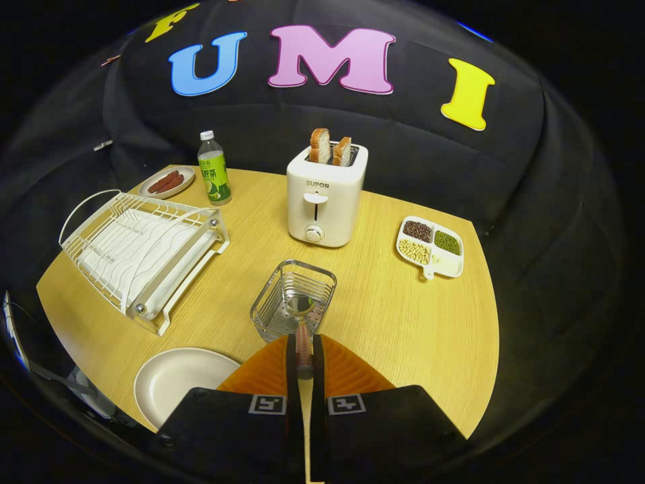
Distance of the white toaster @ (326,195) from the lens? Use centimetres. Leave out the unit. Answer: 32.8
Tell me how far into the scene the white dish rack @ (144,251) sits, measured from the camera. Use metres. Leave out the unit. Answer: 0.358
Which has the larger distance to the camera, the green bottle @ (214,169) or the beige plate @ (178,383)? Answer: green bottle
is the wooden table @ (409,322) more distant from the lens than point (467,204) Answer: no
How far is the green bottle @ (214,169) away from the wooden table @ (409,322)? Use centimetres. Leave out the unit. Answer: 51.5
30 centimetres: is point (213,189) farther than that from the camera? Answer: yes
